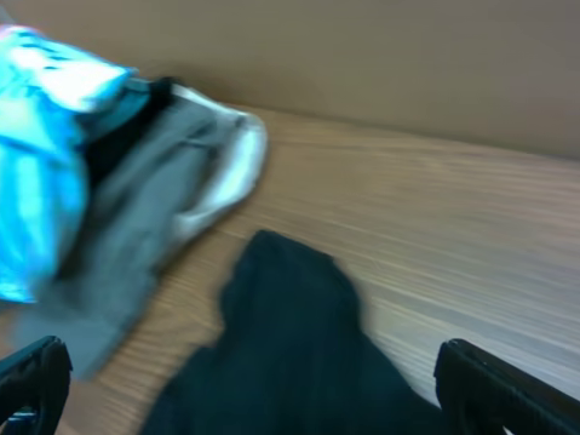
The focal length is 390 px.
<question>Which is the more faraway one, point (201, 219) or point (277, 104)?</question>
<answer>point (277, 104)</answer>
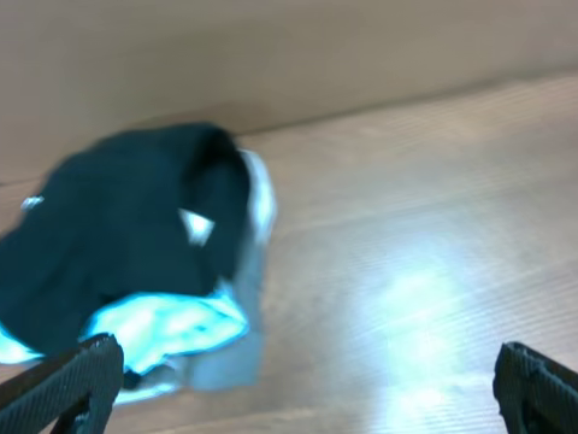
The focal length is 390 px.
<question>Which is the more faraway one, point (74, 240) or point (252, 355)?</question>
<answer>point (252, 355)</answer>
